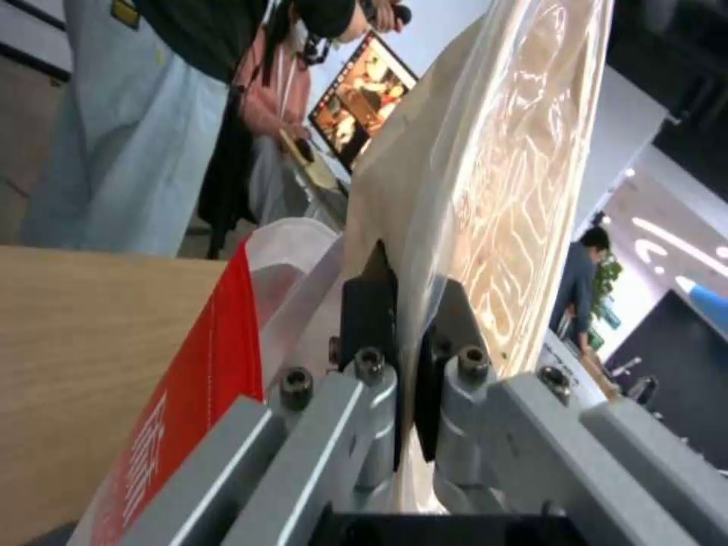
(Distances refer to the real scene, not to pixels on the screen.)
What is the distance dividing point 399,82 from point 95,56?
973mm

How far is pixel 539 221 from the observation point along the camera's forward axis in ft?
0.602

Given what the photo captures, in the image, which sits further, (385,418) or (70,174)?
(70,174)

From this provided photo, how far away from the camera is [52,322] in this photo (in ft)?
1.318

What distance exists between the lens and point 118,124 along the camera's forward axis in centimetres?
80.3

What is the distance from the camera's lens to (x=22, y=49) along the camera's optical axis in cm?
199.2

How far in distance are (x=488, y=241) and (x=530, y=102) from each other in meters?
0.052

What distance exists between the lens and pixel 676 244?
478.7 centimetres

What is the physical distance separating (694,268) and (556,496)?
20.561 feet

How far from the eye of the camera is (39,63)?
2.091 m

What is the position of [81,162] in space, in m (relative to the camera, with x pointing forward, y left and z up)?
(0.888, 0.679, 0.209)

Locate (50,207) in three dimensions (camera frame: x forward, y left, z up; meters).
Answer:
(0.931, 0.790, 0.135)

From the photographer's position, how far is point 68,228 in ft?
3.060

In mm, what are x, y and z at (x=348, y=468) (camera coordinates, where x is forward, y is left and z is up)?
(81, 3, -31)

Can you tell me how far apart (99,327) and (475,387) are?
19.09 inches

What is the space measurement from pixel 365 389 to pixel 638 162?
20.816 ft

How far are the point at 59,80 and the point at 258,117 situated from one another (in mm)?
1551

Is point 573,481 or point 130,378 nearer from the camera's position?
point 573,481

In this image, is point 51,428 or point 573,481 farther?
point 51,428

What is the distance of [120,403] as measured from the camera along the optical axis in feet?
1.305

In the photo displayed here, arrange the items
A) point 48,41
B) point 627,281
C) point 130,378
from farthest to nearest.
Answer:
point 627,281 → point 48,41 → point 130,378

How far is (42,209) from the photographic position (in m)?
0.938

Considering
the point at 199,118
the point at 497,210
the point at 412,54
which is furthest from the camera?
the point at 412,54
